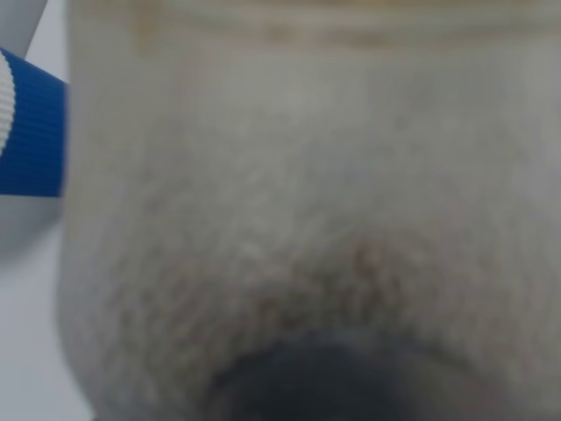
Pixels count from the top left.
From the lens, the surface at [24, 211] is about 29.5 centimeters away.
The surface at [19, 211] lies at roughly 29.7 centimeters from the camera.
Looking through the camera, the surface at [73, 406] is about 25.5 centimeters away.
The real-world distance between the surface at [19, 211] and the surface at [16, 255] is approximately 2.4 centimeters.
The range from the camera to the surface at [53, 221] is 28.5 centimeters.
